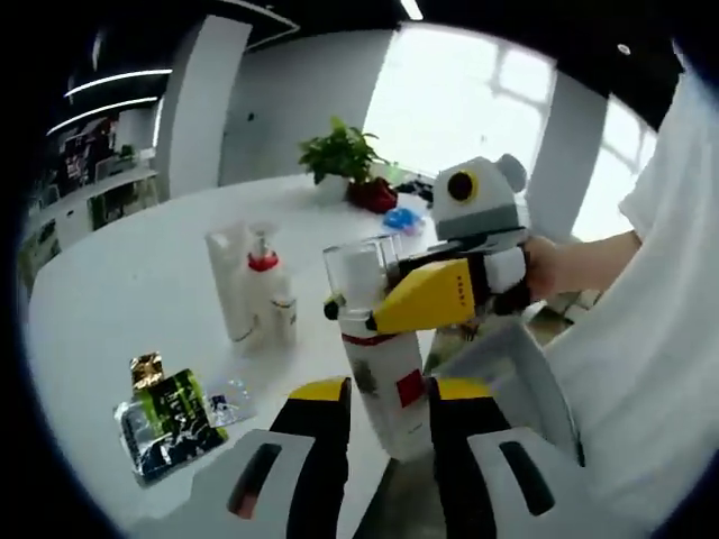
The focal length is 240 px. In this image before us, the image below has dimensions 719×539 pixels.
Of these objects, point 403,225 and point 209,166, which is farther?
point 209,166

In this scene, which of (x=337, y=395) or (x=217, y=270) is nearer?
(x=337, y=395)

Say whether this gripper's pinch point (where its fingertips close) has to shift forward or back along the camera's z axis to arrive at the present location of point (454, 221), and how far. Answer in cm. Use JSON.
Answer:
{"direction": "forward", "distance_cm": 6.0}

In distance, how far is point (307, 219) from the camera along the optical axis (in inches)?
30.21

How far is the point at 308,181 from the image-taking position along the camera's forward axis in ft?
4.358

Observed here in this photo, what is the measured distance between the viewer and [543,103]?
1370 millimetres

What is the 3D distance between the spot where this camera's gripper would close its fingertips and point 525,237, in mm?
134

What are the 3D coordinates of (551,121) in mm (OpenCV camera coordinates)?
(1537, -1411, 1401)

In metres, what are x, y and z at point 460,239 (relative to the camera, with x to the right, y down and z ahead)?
(0.063, -0.030, 0.186)

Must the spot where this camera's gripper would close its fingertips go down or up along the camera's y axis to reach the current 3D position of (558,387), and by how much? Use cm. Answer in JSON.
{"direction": "down", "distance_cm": 4.8}

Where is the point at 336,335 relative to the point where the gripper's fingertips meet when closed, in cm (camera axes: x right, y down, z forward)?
(-7.1, 4.3, 24.6)

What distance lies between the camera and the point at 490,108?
160.5 centimetres

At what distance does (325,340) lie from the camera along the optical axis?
35.3 centimetres

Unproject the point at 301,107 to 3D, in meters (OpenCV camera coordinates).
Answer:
(-0.917, -1.926, 2.084)

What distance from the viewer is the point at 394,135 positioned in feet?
6.621

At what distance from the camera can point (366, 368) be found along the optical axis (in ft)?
0.312

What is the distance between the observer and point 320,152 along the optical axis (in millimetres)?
889

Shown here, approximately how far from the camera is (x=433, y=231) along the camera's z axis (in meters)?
0.961

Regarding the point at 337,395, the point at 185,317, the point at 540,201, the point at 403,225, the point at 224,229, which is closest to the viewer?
the point at 337,395

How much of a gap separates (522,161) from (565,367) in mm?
2243

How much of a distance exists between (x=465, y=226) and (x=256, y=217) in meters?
0.727

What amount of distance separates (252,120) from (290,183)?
218.7cm

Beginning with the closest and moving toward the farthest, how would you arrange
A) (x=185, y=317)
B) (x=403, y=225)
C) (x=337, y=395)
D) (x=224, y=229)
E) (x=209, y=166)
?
(x=337, y=395) → (x=224, y=229) → (x=185, y=317) → (x=403, y=225) → (x=209, y=166)

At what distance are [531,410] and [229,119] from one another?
12.727 feet

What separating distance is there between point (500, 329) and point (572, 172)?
2.291m

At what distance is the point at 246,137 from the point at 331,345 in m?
3.304

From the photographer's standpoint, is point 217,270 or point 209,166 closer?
point 217,270
